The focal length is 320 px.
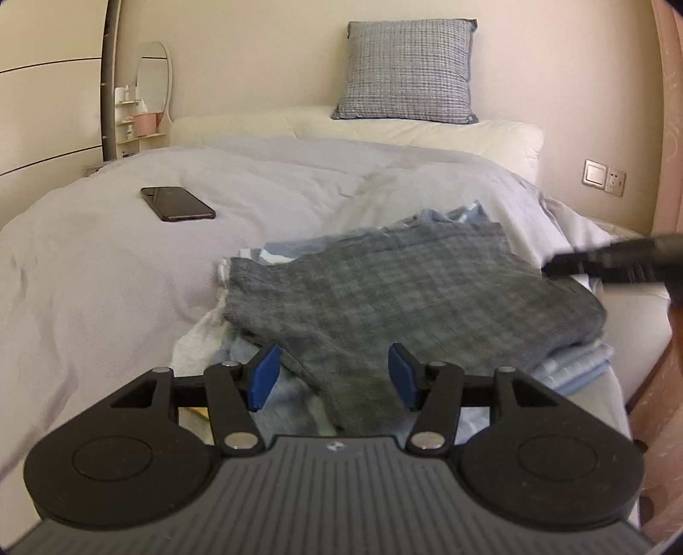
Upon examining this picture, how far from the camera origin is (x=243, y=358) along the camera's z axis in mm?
187

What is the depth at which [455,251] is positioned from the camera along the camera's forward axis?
0.270 m

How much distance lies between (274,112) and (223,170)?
22.41 inches

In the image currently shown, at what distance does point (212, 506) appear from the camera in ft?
0.134

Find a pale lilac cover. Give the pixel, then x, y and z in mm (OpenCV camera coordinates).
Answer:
[106, 273], at (-238, -1, 271)

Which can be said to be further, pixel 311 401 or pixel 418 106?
pixel 418 106

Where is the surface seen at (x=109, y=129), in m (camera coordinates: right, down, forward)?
(-1.524, -0.973, 1.591)

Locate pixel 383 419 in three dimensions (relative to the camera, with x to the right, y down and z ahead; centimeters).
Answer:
(2.2, 6.9, 14.2)

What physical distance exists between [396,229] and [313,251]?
81mm

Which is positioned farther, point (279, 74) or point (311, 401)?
point (279, 74)

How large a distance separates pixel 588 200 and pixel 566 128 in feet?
0.797

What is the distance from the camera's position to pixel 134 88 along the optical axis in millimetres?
1458

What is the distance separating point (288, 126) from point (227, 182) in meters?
0.564

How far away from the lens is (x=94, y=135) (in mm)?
1536

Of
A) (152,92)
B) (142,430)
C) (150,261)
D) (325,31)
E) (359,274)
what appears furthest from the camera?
(152,92)

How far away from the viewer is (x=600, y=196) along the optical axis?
0.765 meters

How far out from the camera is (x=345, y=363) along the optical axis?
0.555 ft

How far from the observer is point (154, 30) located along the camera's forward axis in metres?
1.249
